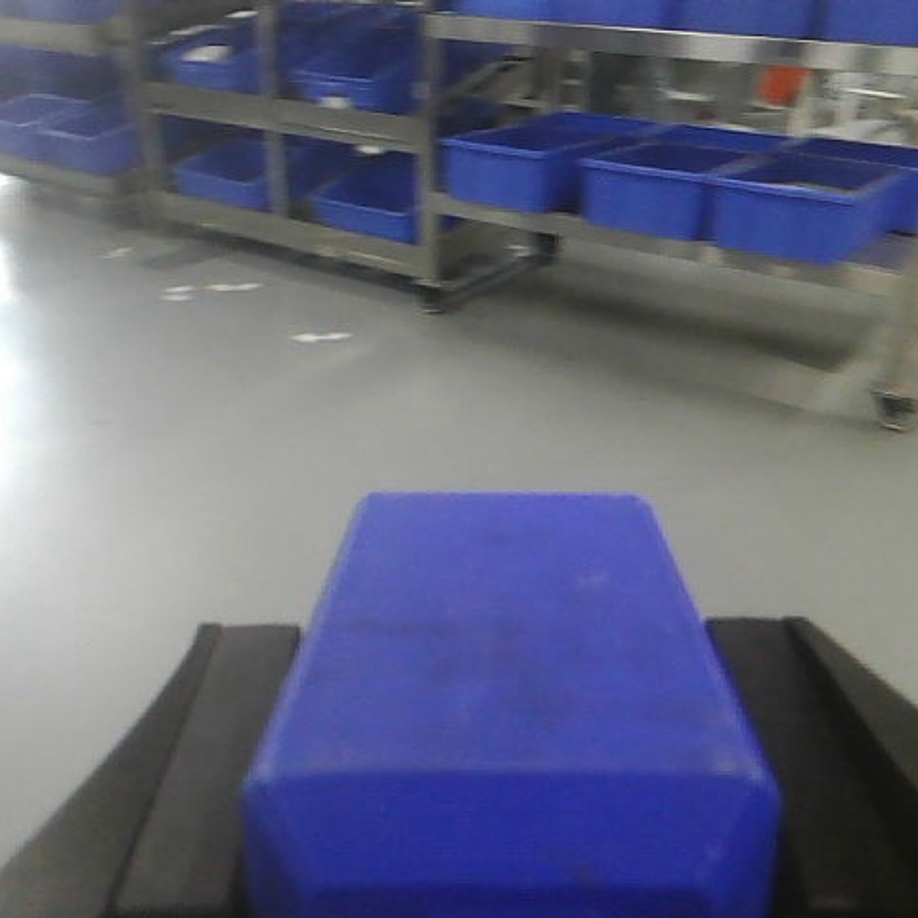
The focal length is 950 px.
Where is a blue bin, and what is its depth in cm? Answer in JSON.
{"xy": [517, 167], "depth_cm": 248.2}
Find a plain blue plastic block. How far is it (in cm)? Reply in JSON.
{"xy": [509, 735], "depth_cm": 8.3}
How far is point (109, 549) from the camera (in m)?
1.791
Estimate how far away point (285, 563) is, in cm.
180.1
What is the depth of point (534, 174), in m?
2.473
